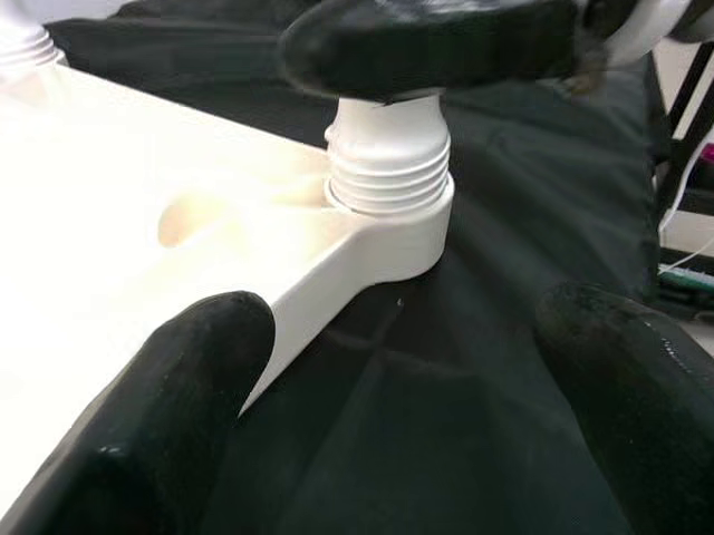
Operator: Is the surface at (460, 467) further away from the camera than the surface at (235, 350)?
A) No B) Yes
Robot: B
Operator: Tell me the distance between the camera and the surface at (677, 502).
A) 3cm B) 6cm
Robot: B
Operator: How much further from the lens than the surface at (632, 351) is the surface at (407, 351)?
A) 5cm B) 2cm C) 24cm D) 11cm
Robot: D
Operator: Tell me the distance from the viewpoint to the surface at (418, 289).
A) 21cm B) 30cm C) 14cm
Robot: A
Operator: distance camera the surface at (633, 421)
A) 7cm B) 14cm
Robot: A
